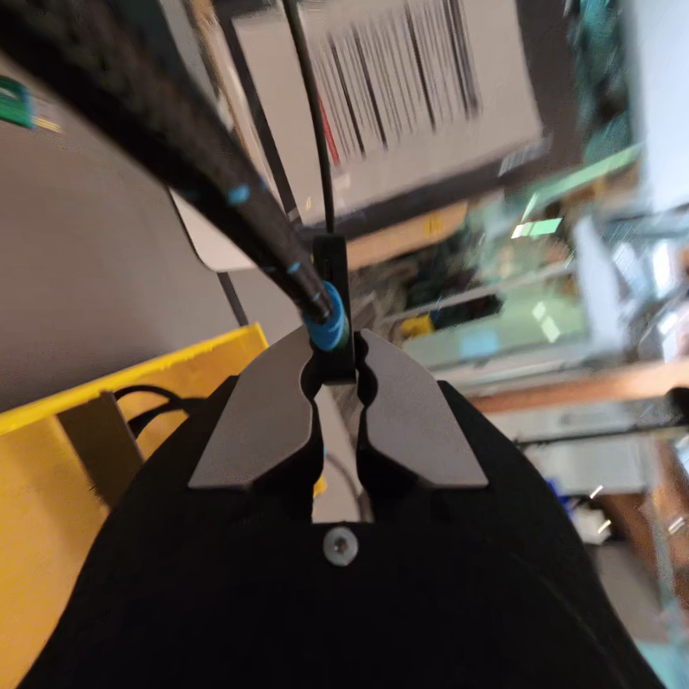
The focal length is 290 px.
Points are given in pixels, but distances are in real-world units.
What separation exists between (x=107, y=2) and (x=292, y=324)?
0.538 m

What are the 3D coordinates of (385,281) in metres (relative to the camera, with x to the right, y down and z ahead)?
(0.580, -0.897, 4.119)

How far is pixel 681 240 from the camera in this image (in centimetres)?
201.7

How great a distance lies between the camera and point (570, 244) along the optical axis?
11.135 ft

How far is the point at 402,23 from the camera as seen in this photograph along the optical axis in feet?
0.997

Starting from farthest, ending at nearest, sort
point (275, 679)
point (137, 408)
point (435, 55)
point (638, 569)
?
point (638, 569) → point (435, 55) → point (137, 408) → point (275, 679)

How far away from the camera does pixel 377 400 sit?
8.6 centimetres

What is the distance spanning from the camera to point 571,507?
5.764ft

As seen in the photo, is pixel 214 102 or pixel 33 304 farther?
pixel 214 102

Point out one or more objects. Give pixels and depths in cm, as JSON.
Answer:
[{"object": "switch", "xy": [332, 264], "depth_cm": 11.3}]

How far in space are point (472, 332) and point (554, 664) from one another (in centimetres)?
492.6

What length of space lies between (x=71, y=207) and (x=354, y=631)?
0.374 m

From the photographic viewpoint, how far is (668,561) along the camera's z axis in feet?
13.908

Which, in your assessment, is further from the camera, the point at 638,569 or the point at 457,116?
the point at 638,569

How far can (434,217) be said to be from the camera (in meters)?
0.347

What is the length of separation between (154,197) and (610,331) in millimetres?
4497

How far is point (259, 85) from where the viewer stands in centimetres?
30.8

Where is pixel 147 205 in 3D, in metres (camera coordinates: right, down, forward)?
(-0.229, -0.161, 0.336)
